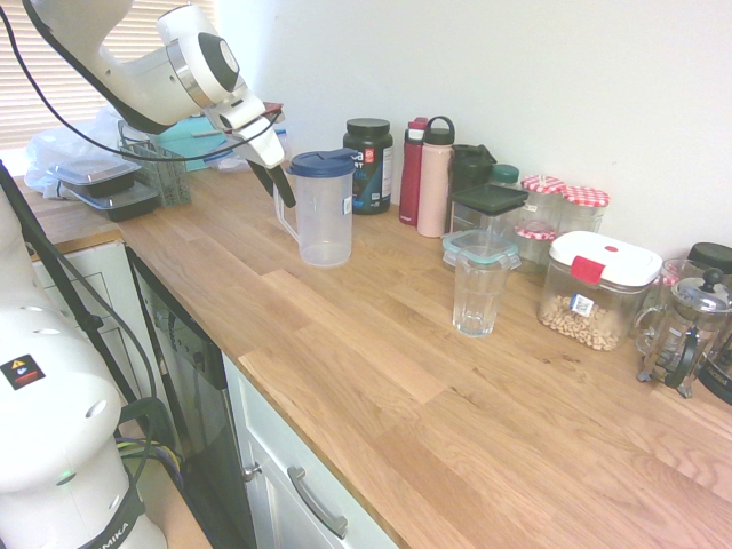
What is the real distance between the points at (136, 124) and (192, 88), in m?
0.097
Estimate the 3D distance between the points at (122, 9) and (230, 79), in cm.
19.9
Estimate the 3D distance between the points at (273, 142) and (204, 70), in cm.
15.2
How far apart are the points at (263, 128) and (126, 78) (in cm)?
19.9
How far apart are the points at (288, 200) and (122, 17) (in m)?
0.408
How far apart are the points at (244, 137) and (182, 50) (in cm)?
14.7
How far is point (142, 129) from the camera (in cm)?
64.7
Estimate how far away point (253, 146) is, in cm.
71.8
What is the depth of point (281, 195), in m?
0.818
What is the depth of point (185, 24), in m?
0.637
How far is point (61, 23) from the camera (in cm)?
44.9
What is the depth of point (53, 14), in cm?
44.0
